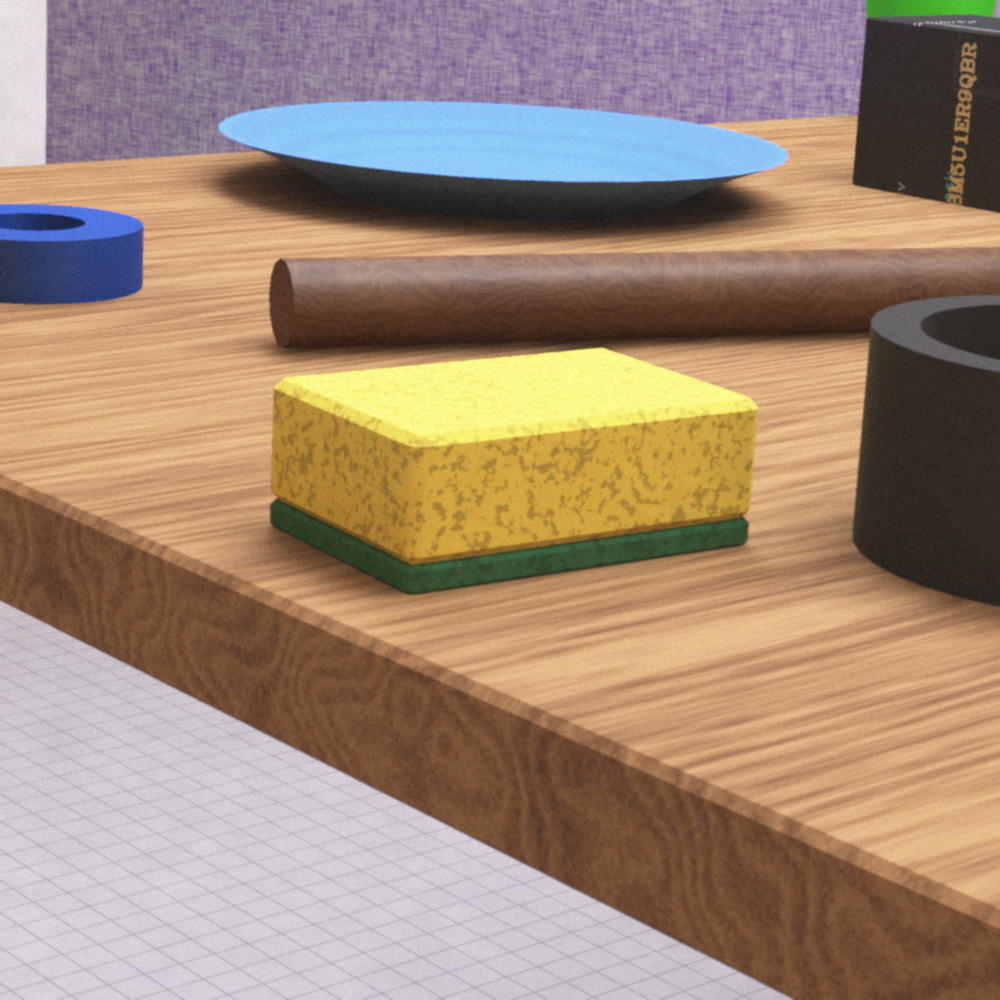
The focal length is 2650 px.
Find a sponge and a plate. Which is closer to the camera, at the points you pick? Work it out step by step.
Sponge: at (509, 467), depth ≈ 53.0 cm
Plate: at (502, 155), depth ≈ 110.9 cm
Compare the depths: 53.0 < 110.9
Answer: sponge
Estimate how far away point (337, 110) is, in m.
1.112
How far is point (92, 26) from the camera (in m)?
4.212
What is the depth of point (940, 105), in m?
1.073
